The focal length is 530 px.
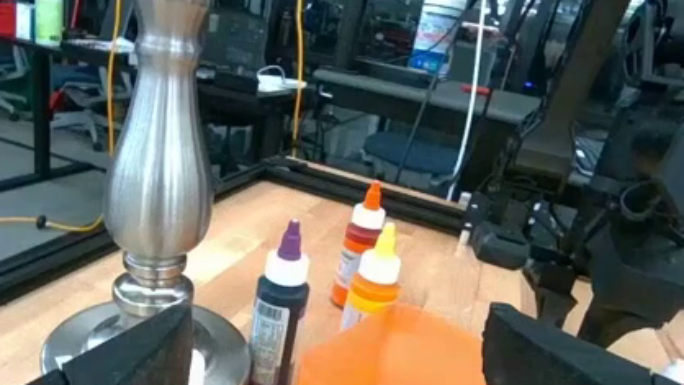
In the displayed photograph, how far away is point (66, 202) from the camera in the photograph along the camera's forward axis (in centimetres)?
239.6

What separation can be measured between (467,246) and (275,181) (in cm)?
30.3

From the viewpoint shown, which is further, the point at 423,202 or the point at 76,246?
the point at 423,202

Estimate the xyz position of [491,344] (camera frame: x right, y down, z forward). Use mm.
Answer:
(28, 29, 102)

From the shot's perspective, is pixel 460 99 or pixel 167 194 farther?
pixel 460 99

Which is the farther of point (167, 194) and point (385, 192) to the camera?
point (385, 192)

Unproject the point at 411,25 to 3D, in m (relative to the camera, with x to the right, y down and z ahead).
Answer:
(0.188, -0.462, 1.542)

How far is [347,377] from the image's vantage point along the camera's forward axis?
1.183 feet

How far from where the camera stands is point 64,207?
235.2 cm

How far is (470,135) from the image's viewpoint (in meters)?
1.05

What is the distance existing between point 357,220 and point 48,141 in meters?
2.55

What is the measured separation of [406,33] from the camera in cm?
152.0

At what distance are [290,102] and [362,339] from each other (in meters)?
1.95

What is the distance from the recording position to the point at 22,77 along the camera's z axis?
10.860ft

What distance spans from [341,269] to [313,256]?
0.10 m

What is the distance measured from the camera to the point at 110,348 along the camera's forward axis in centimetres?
7.8

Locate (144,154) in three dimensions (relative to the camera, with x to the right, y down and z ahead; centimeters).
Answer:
(-10.2, -2.0, 26.8)

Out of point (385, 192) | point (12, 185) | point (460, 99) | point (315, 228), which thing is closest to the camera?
point (315, 228)

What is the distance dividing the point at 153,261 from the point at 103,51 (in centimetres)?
181.3

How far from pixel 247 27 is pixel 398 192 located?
2393 mm

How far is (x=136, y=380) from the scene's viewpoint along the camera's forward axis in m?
0.07

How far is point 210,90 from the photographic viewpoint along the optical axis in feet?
6.86

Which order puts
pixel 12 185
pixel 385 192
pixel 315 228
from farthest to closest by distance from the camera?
pixel 12 185 → pixel 385 192 → pixel 315 228
